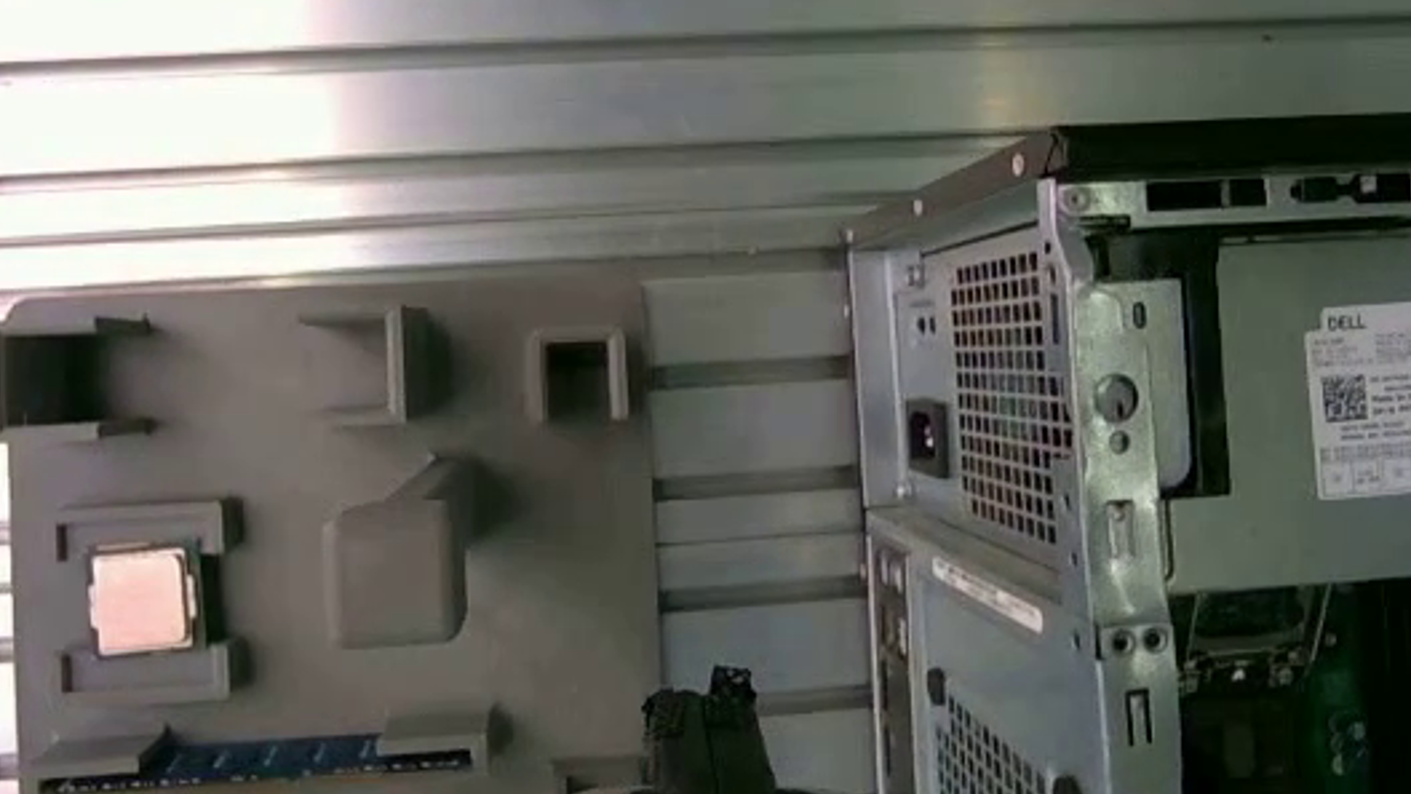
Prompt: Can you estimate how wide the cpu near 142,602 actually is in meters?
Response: 0.035 meters

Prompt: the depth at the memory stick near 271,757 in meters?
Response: 0.349 meters

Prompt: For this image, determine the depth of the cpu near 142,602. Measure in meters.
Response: 0.347 meters

